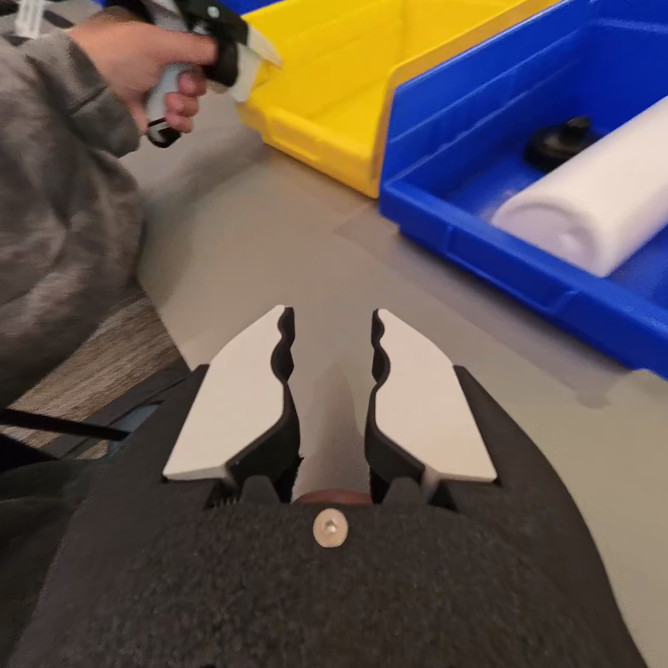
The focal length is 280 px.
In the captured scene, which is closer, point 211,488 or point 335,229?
point 211,488

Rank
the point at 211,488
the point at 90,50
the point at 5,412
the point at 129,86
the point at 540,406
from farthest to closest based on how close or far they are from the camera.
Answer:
the point at 5,412
the point at 129,86
the point at 90,50
the point at 540,406
the point at 211,488

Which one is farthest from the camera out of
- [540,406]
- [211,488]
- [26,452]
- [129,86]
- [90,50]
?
[26,452]

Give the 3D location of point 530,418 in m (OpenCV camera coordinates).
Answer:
(0.114, 0.049, 0.163)

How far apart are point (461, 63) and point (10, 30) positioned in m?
1.358

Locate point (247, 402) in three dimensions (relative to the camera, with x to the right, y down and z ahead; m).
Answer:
(-0.024, 0.019, 0.078)

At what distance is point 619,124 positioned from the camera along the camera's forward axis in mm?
287

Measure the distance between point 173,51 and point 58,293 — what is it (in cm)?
22.5

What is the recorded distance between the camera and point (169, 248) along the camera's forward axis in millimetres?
265

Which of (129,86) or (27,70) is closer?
(27,70)

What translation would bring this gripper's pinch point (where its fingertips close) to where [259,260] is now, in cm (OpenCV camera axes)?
(-6.5, -5.5, 10.4)

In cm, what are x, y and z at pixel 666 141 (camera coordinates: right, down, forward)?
(20.4, -11.8, 17.2)

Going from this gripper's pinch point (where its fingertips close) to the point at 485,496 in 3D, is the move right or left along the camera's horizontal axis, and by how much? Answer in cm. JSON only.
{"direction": "right", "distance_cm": 3.2}

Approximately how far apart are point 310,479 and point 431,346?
106 millimetres

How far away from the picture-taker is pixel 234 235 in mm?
267

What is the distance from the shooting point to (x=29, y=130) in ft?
0.551

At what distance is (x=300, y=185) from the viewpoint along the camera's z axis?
0.301 metres

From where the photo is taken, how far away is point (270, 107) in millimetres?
283

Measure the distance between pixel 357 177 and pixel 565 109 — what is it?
26.2 centimetres

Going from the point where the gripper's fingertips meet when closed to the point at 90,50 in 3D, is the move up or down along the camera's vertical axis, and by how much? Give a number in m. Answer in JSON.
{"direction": "up", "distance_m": 0.208}

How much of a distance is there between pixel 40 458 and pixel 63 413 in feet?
2.804

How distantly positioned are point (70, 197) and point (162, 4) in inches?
6.95

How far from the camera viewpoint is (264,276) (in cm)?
23.7

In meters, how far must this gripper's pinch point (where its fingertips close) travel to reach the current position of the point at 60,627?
0.122

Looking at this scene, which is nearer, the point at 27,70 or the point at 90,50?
the point at 27,70

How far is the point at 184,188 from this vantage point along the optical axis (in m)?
0.315

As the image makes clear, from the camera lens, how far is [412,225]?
0.207m
